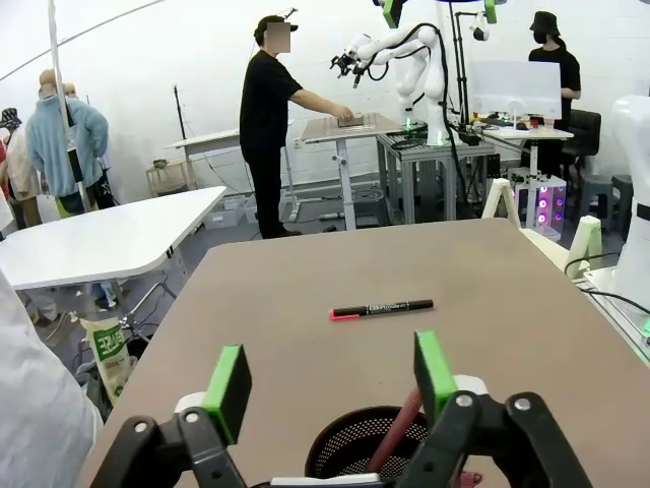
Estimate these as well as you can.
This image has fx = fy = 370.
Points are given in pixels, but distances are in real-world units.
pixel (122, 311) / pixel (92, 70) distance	3.3 metres
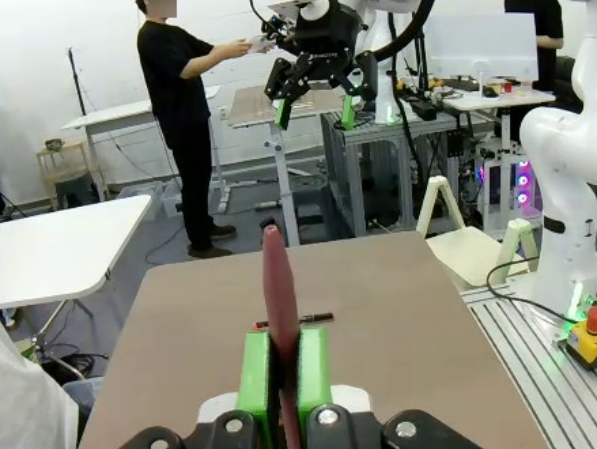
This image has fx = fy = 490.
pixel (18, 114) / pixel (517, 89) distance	4.3 metres
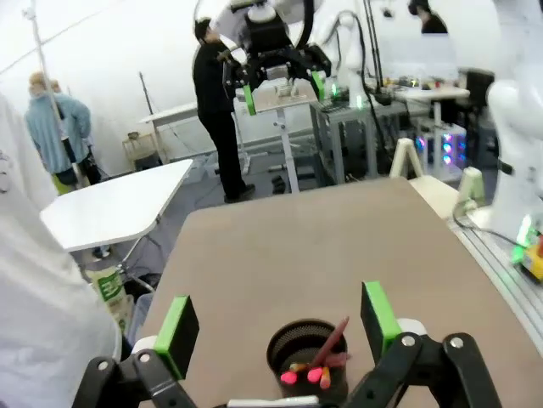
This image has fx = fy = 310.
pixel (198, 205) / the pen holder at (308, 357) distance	2.8 metres
